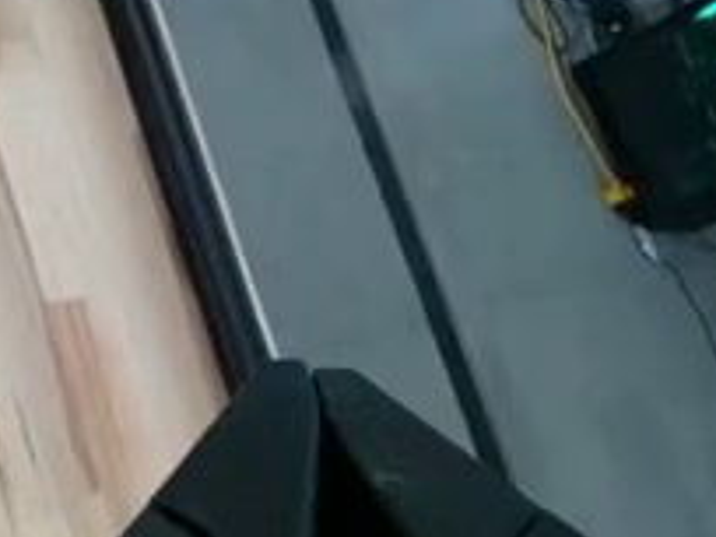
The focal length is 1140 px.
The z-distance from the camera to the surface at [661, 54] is 2986 millimeters.
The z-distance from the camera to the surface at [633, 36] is 3022 millimeters.
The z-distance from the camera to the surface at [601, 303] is 2771 millimeters.
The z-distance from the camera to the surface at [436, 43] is 2646 millimeters.
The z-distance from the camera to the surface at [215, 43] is 2056 millimeters.
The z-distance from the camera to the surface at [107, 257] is 565 millimeters.
